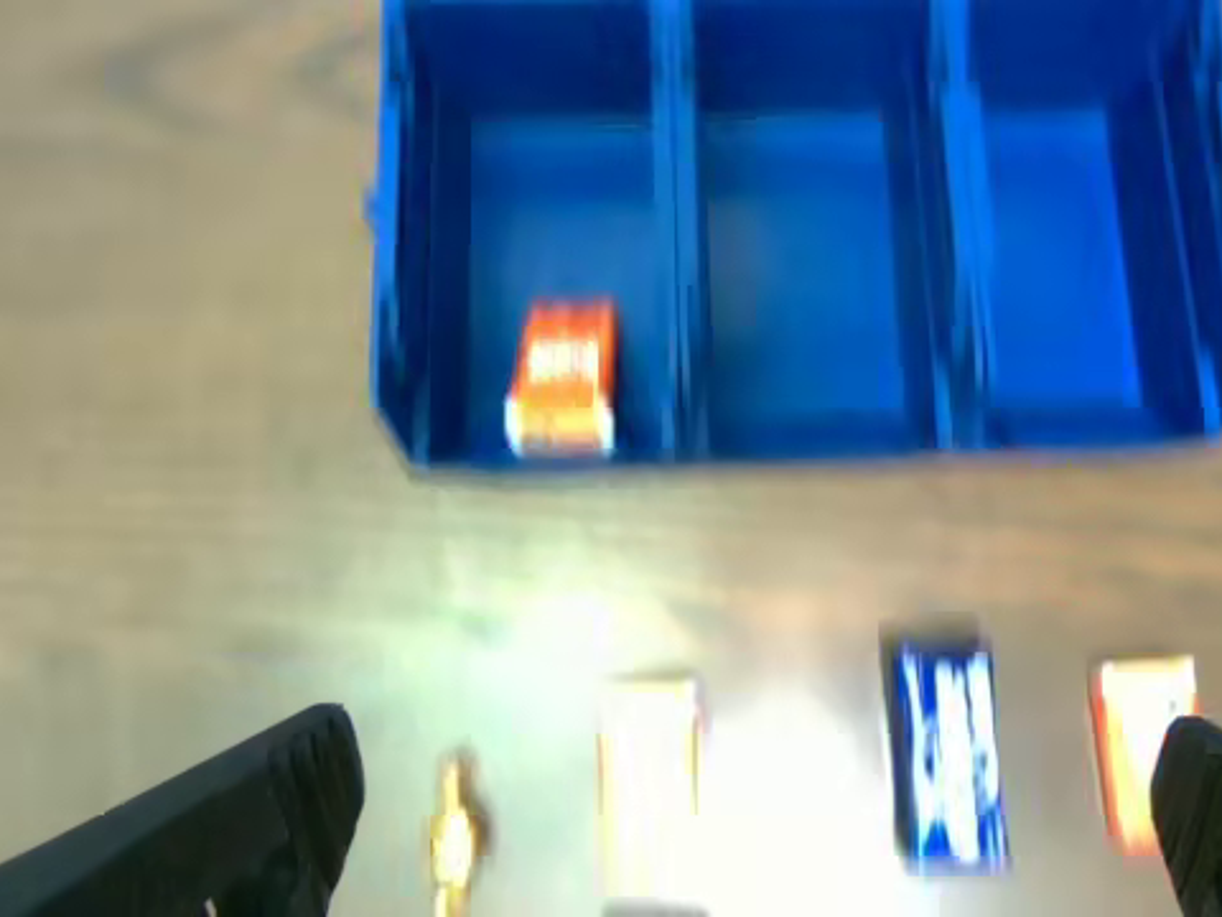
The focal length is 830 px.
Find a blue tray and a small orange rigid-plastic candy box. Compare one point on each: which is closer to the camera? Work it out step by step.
Blue tray: at (894, 202), depth: about 33.6 cm
Small orange rigid-plastic candy box: at (561, 398), depth: about 28.0 cm
Compare the depths: 28.0 < 33.6
Closer: small orange rigid-plastic candy box
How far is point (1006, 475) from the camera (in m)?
0.338
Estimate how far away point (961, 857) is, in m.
0.284
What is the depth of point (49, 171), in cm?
33.7
